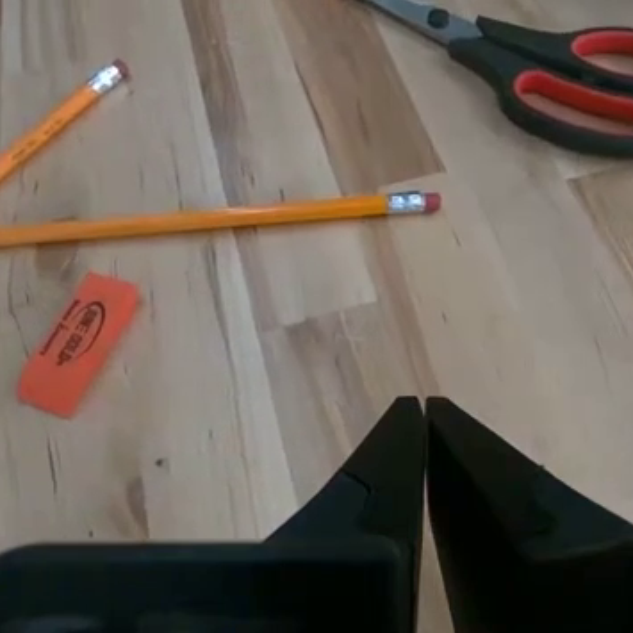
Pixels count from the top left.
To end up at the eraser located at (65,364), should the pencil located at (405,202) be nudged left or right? Left
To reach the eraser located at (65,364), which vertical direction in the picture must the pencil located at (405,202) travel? Down
